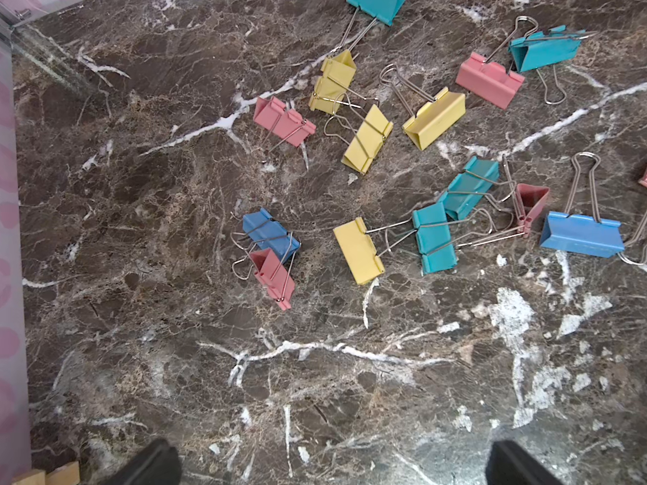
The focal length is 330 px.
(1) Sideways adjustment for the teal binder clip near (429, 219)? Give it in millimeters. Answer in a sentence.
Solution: Seen from the wrist camera, the teal binder clip near (429, 219) is offset from the fingertips by 81 mm right.
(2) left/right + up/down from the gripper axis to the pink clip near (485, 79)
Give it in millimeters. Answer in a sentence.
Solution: To center the pink clip near (485, 79) on the tool axis, the gripper moves 130 mm right and 98 mm up.
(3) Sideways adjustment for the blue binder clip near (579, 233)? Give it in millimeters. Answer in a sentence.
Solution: Seen from the wrist camera, the blue binder clip near (579, 233) is offset from the fingertips by 190 mm right.
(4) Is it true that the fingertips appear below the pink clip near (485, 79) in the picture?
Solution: Yes.
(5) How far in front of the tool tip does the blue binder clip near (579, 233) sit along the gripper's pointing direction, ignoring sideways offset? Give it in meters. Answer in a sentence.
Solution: The fingertips would come level with the blue binder clip near (579, 233) after a forward move of 0.175 m.
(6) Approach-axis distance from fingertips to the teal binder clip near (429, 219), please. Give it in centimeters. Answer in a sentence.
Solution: The approach depth from the fingertips to the teal binder clip near (429, 219) is about 20.2 cm.
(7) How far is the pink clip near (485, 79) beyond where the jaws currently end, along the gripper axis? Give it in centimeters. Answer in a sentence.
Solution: Only counting the approach direction, the pink clip near (485, 79) is forward of the fingertip plane by 25.6 cm.
